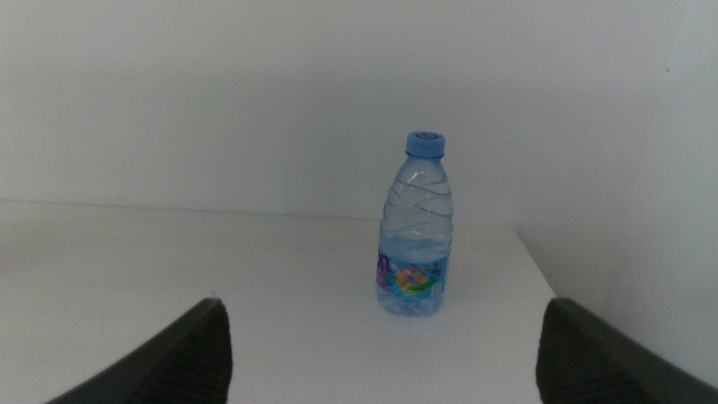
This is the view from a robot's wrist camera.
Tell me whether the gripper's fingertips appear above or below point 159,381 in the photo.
Above
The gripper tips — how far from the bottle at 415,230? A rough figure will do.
Roughly 32 centimeters
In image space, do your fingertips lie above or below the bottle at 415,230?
Below
